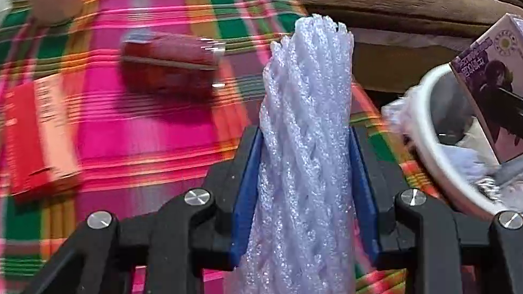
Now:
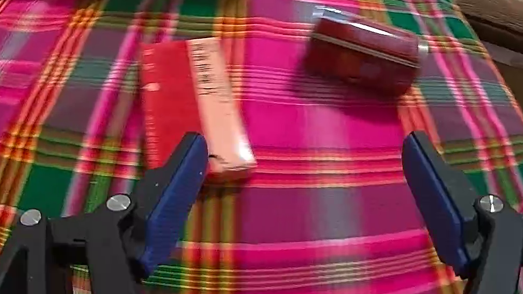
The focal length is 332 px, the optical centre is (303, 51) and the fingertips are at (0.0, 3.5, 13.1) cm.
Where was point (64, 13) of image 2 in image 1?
out of view
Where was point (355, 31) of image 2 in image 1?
[156, 48]
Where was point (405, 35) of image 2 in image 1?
[203, 43]
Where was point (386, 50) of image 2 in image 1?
[184, 59]
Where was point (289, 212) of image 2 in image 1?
[114, 209]
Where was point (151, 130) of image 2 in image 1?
[11, 157]
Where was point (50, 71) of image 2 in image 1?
out of view
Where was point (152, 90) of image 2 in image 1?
[10, 125]
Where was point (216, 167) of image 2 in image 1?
[51, 177]
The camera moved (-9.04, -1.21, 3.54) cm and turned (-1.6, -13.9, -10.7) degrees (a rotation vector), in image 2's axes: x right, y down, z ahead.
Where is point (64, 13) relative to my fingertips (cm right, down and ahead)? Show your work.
In image 1: out of view, so can't triangulate
Depth ≈ 25.0 cm
Right of the camera ≈ -22.3 cm
Down from the camera ≈ -3.6 cm
From the fingertips = (right, down, depth) − fingertips = (-22.3, -3.6, 25.0) − (0.0, 3.5, 13.1) = (-22.3, -7.1, 11.9) cm
Between the fingers? no
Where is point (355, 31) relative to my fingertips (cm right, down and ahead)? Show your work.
In image 1: (156, 48)
Lens distortion: too large to triangulate
Depth ≈ 23.3 cm
Right of the camera = (x − centre x) × depth / focal length = (355 − 303) × 23.3 / 332 = 3.6 cm
Down from the camera = (y − centre y) × depth / focal length = (31 − 51) × 23.3 / 332 = -1.4 cm
From the fingertips = (right, down, depth) − fingertips = (3.6, -1.4, 23.3) − (0.0, 3.5, 13.1) = (3.6, -4.9, 10.2) cm
Between the fingers? no
